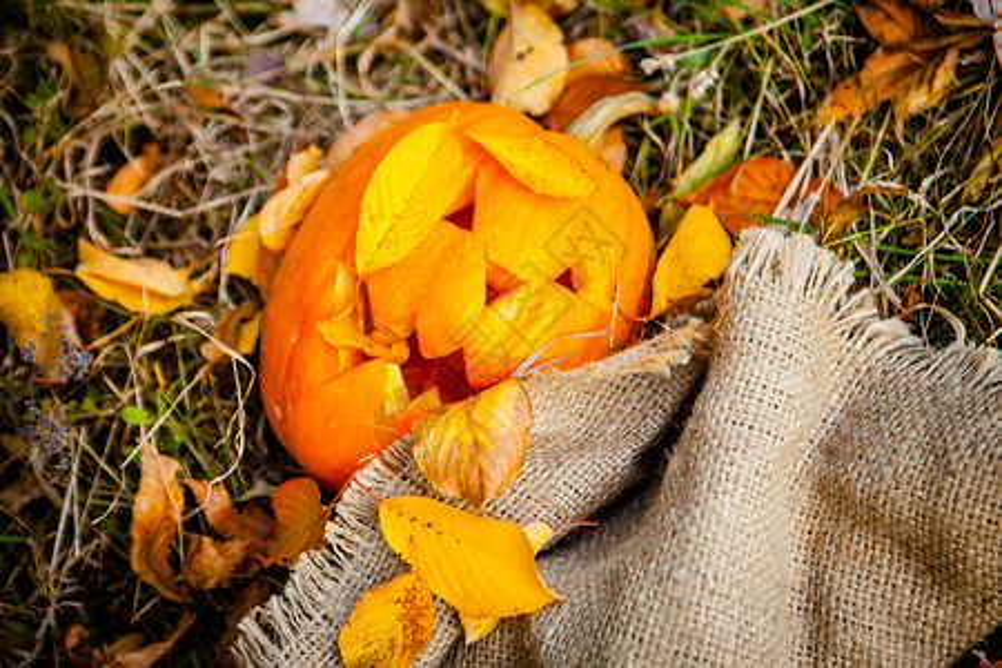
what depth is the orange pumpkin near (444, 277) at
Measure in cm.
45.3 cm
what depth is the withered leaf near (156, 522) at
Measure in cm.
53.5 cm
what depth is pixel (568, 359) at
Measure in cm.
47.2 cm
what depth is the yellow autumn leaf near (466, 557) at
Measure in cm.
44.3 cm
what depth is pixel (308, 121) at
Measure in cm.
59.4 cm
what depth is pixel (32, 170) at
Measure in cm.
59.9 cm
